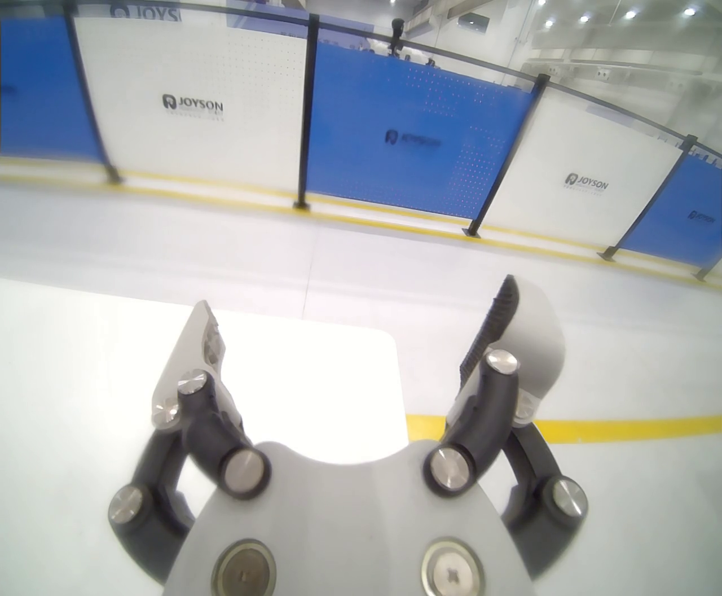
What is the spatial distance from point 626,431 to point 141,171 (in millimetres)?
3274

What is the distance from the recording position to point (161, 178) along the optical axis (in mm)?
1992

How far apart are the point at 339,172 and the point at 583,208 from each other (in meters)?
2.07

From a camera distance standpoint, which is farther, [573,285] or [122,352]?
[573,285]

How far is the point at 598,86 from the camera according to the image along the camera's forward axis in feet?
5.46

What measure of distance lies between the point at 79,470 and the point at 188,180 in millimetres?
2223

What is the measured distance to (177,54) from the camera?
4.940 ft

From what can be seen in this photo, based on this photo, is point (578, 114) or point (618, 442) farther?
point (578, 114)

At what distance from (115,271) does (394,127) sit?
1838mm

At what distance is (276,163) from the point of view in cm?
193.1

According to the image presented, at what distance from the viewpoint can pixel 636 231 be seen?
2.28 meters

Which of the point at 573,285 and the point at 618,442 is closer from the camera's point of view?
the point at 618,442

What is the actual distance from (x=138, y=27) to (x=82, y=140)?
0.92 m

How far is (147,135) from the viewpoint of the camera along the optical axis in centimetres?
179.7

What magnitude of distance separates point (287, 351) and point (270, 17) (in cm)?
192.0

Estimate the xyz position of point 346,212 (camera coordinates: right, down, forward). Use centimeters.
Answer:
(-5.6, -57.4, 208.2)

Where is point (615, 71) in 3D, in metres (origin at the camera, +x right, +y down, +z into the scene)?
(1.768, -1.447, 1.600)

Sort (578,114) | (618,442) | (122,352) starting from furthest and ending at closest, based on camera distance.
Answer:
(578,114)
(618,442)
(122,352)

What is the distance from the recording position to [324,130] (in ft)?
5.88

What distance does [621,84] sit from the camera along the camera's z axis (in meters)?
1.64

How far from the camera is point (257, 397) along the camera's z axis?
0.37 metres

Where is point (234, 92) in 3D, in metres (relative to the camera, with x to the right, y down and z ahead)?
(-0.743, -1.221, 1.647)

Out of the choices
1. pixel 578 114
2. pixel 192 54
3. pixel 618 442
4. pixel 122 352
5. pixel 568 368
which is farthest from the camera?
pixel 578 114
